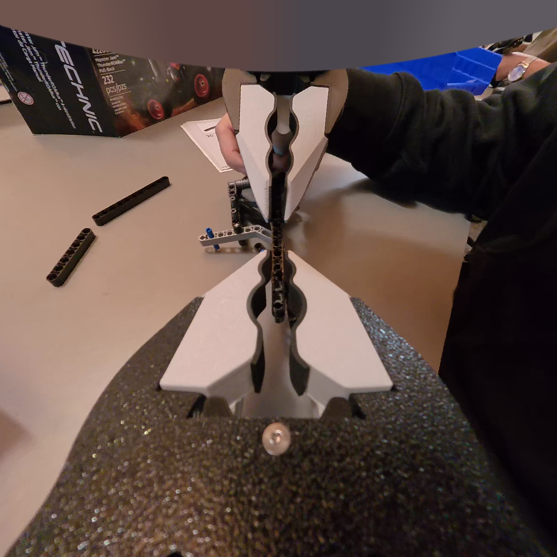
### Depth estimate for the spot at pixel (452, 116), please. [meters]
0.253

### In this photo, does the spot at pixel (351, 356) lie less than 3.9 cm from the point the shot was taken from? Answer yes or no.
no

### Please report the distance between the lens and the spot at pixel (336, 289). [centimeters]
10.2

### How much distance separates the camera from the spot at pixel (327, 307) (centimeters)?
9.2

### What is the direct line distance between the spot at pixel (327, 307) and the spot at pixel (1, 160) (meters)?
0.367

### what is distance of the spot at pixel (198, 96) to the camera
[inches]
14.6

